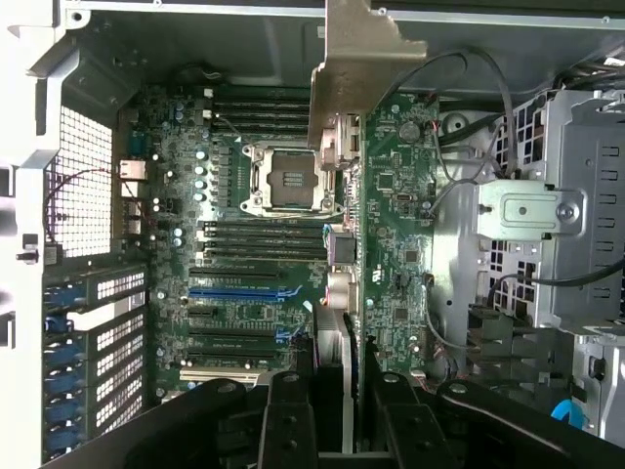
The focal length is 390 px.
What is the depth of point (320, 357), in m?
0.124
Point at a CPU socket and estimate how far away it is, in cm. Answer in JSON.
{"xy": [289, 185], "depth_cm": 38.2}
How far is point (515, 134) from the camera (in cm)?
30.1
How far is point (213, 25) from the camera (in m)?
0.257
